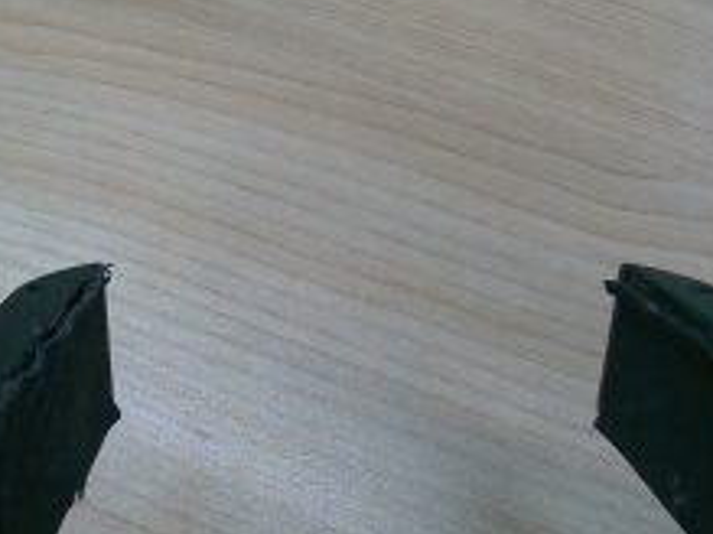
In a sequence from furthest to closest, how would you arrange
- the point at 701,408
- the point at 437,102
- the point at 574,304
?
the point at 437,102
the point at 574,304
the point at 701,408

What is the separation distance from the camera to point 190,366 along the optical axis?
141 millimetres

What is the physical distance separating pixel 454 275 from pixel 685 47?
96 millimetres

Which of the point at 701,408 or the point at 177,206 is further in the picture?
the point at 177,206

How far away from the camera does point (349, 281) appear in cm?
15.2

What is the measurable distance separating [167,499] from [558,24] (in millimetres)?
155

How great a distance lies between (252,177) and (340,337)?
0.150 ft

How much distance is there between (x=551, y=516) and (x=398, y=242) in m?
0.06

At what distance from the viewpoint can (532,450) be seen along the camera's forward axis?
0.446 ft

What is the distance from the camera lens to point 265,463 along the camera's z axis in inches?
5.20

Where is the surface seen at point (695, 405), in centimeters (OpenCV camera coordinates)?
(3.6, 1.5, 8.0)

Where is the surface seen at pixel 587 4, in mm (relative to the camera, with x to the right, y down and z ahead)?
(63, -72, 199)

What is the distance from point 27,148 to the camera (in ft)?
0.55

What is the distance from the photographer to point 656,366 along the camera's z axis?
8.6 cm

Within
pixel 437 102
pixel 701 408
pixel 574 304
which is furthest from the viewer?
pixel 437 102

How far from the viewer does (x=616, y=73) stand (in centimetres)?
18.6

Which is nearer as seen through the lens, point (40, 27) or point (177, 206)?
point (177, 206)

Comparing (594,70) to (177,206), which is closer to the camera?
(177,206)

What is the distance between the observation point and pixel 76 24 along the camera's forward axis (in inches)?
7.45

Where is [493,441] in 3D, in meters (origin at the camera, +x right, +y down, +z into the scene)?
(0.025, 0.033, 0.137)

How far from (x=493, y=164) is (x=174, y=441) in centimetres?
9.5

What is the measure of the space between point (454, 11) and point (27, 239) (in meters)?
0.13

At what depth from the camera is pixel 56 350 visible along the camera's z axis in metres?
0.07
